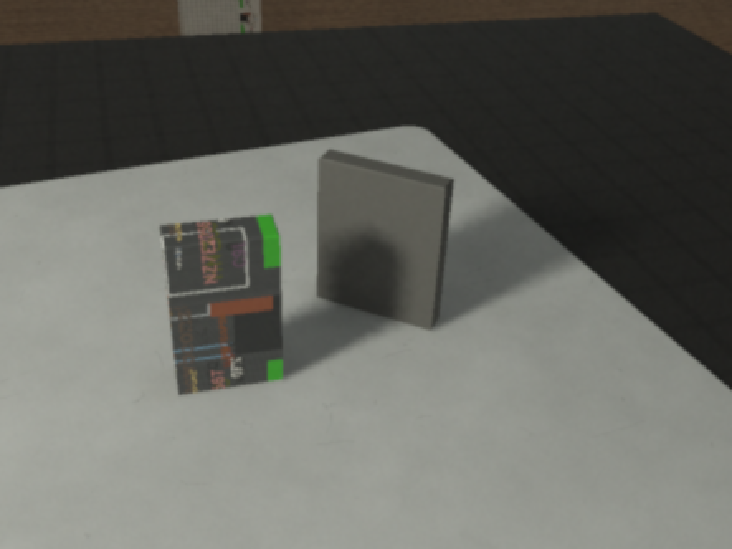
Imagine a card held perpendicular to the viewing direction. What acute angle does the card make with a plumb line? 34°
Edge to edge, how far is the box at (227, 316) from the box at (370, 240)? 2.0 inches
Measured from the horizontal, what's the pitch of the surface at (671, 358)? 0°
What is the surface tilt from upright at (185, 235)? 90°
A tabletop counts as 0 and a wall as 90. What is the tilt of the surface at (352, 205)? 90°
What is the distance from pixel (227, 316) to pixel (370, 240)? 3.5 inches
